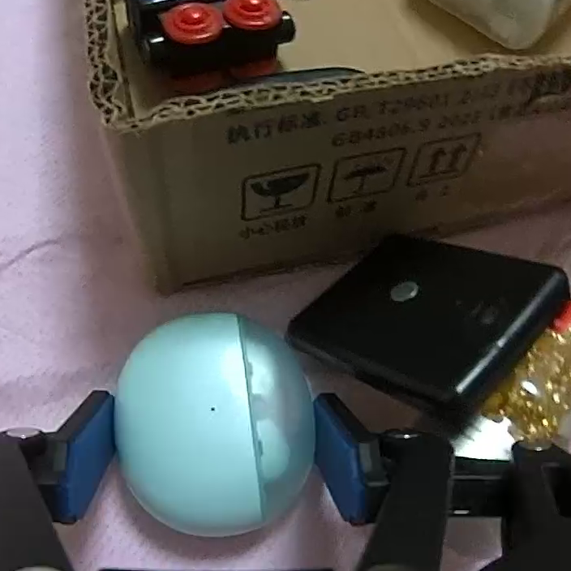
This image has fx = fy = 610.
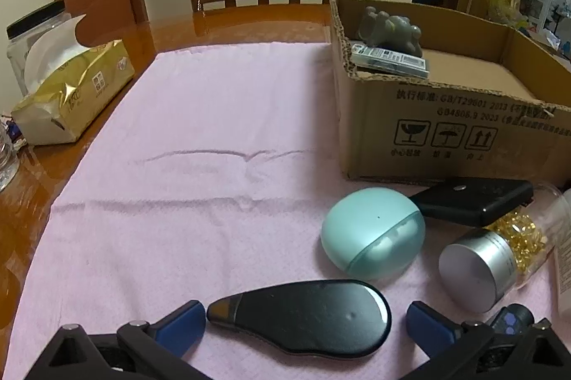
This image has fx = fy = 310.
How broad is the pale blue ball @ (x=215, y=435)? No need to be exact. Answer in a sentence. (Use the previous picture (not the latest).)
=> My estimate is 5 cm.
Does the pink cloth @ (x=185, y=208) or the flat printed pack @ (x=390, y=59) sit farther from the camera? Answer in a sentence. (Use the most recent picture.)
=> The flat printed pack sits farther back.
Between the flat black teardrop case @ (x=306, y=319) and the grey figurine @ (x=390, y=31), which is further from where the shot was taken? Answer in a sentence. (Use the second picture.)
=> The grey figurine is deeper.
